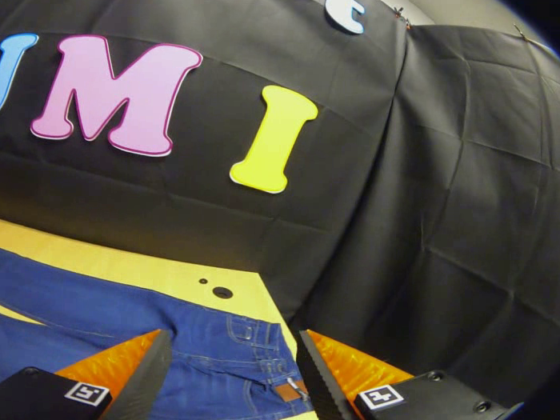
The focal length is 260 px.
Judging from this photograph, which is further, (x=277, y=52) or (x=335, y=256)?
(x=335, y=256)

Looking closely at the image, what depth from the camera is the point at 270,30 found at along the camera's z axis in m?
0.53

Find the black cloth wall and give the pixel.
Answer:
(438,207)

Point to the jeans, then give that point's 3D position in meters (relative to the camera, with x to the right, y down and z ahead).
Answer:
(54,319), at (-0.394, 0.225, 0.283)

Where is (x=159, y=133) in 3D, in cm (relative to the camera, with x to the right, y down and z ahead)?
(-26.7, -20.5, 51.7)

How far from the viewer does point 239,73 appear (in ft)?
1.79

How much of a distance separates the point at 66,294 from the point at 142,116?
0.48 metres

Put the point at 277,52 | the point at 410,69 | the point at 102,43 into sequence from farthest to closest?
1. the point at 410,69
2. the point at 277,52
3. the point at 102,43

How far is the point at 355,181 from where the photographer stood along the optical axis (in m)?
0.85

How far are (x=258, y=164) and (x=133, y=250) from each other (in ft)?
1.43

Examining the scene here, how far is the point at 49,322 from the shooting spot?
0.881ft

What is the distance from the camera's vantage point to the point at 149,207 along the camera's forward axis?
58.2cm

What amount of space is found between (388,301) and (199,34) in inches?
41.18

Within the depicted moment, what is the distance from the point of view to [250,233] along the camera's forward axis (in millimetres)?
742

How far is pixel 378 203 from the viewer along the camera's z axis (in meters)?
0.85

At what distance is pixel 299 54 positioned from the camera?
59.0 cm

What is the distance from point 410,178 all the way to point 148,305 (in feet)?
2.88

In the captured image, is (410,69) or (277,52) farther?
(410,69)

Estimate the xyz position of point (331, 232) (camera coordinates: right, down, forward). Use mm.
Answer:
(184, 87, 889)
